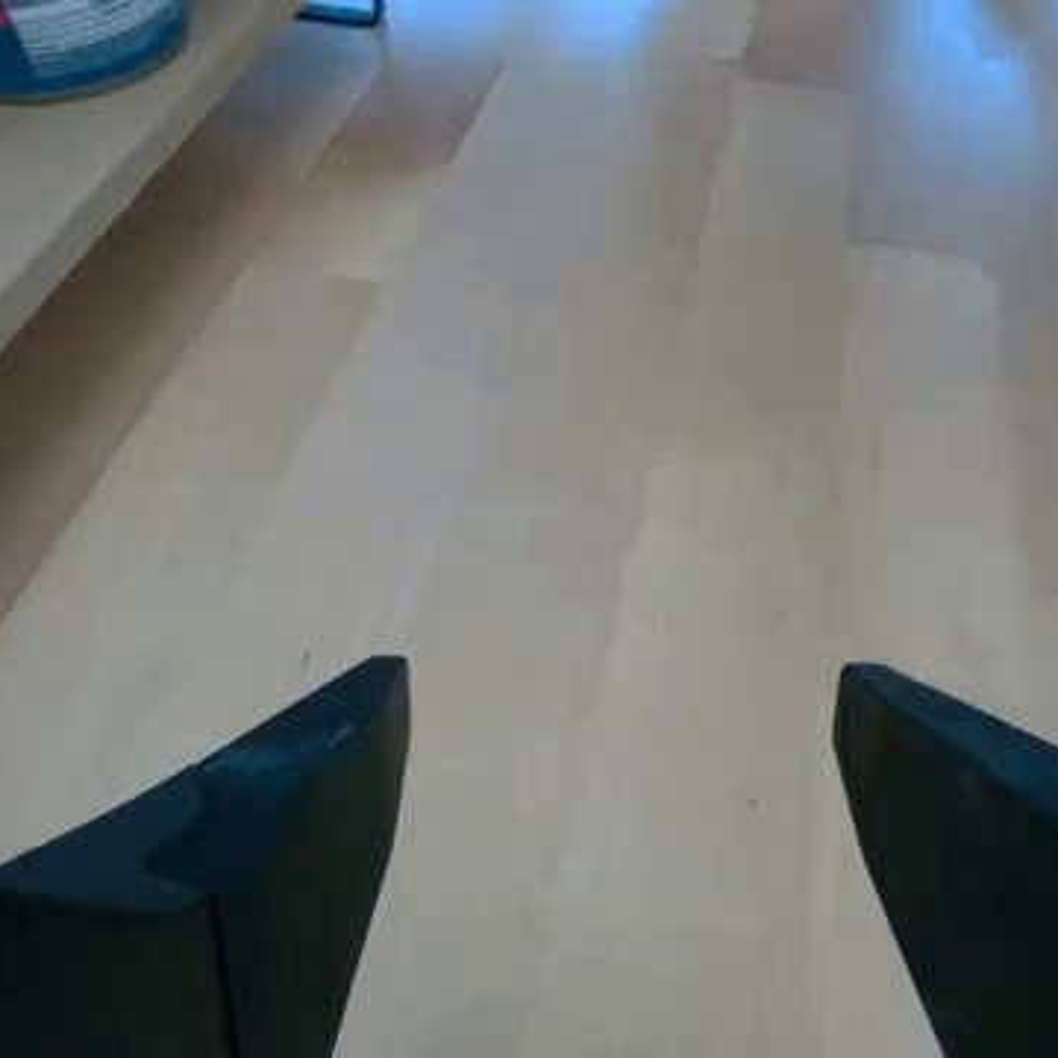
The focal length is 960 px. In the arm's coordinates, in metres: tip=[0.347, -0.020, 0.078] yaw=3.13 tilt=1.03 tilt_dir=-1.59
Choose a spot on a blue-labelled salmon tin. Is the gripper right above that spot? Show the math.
Blue-labelled salmon tin: at (19, 48)
Spot straight below the gripper: (572, 930)
Offset right in the picture ≈ -0.143 m
Offset up in the picture ≈ 0.203 m
Picture right, in the arm's axes = (cos(yaw), sin(yaw)) = (cos(3.13), sin(3.13)) = (-1.000, 0.012)
Picture up, in the arm's axes = (-sin(yaw), cos(yaw)) = (-0.012, -1.000)
Move = offset right × picture right + offset up × picture up = -0.143 × (-1.000, 0.012) + 0.203 × (-0.012, -1.000) = (0.141, -0.205) m
Target = tip + move = (0.347, -0.020) + (0.141, -0.205) = (0.488, -0.225) m
Length of the move = √(0.141² + (-0.205)²) = 0.249 m
Lined up (within 0.02 m)? 0.249 ≥ 0.02, so no
